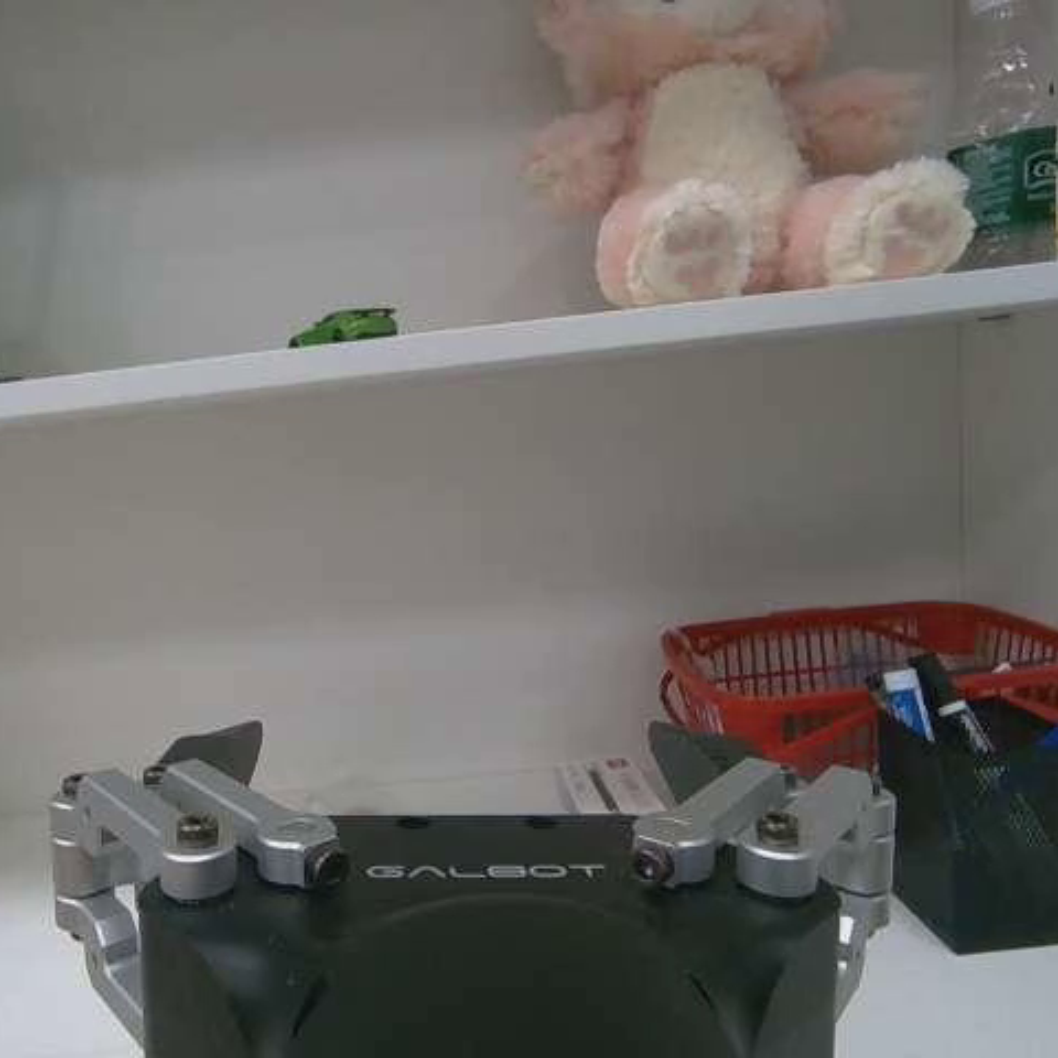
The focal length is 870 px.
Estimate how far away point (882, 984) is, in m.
0.43
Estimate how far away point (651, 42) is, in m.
0.52
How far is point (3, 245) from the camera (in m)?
0.67
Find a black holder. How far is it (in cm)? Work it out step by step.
Position in the image: (984, 827)
Opposite edges: (980, 703), (1007, 948)
Size in the image = sqrt((1007 - 980)**2 + (948 - 703)**2) = 246 px
Actual size ~ 12.8 cm
Distance from the camera = focal length * actual size / size in the image = 870 * 12.8 / 246 = 45.3 cm
